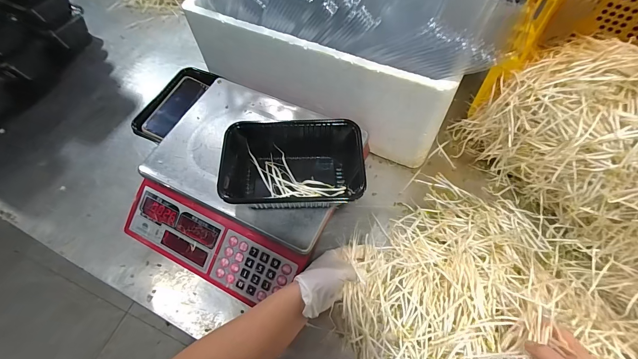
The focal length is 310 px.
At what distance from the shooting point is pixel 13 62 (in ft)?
2.131

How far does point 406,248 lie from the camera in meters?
0.495

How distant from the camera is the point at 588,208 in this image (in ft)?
1.484

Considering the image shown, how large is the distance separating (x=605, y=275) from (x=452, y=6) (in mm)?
468

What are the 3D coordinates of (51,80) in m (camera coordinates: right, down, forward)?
(-0.644, -0.238, 0.743)

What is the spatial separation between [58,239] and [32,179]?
13.3 cm

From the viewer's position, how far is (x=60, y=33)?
0.734 m

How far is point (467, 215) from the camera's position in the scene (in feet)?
1.691

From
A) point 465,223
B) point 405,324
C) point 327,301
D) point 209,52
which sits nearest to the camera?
point 327,301

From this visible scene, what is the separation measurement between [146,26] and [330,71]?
60.7 cm

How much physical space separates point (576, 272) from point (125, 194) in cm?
77.4

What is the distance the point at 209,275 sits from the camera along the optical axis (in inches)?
18.23

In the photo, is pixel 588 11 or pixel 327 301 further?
pixel 588 11

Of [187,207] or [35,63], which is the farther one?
[35,63]

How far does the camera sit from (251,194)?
0.445 m

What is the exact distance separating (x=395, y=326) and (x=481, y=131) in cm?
35.2

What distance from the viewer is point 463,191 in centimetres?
55.0

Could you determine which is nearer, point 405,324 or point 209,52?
point 405,324

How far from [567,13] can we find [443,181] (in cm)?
46.4

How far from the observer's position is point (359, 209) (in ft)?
1.791

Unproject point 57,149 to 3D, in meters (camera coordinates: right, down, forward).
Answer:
(-0.532, -0.061, 0.627)

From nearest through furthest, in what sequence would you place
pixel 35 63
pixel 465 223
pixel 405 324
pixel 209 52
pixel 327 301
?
1. pixel 327 301
2. pixel 405 324
3. pixel 465 223
4. pixel 209 52
5. pixel 35 63

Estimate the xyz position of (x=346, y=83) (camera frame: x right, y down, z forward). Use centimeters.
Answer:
(4.2, -14.9, 49.1)
